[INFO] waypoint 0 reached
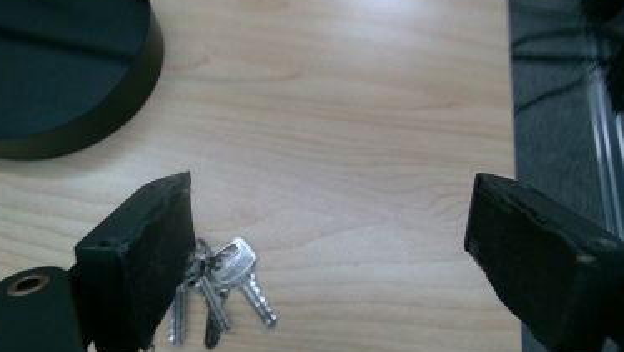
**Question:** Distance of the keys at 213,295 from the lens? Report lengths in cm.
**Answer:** I'd estimate 19.1 cm.

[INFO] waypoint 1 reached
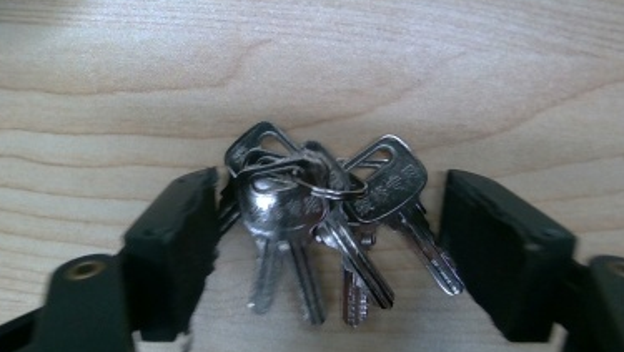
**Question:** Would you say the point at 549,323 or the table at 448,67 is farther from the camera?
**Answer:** The farther one is the table at 448,67.

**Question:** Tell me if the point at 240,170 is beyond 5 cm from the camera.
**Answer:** Yep

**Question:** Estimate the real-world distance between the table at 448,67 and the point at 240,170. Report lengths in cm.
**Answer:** It comes to 6.3 cm.

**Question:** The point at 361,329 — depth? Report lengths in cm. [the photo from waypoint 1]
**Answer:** 11.1 cm from the camera.

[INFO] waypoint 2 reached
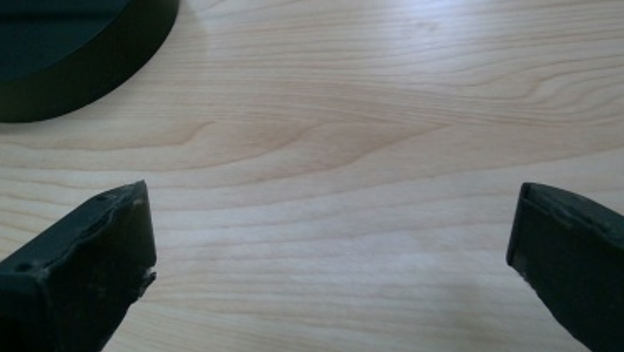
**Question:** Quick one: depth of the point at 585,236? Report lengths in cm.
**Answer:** It's roughly 6.9 cm from the lens.

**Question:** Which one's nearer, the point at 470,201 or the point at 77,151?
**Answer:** the point at 470,201

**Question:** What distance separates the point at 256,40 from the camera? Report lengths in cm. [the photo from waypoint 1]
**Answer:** Maybe 9.8 cm.

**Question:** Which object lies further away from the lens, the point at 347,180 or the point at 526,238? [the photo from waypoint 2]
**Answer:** The more distant is the point at 347,180.

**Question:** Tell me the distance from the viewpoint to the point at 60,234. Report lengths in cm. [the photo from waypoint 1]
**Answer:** I'd say 10.8 cm.

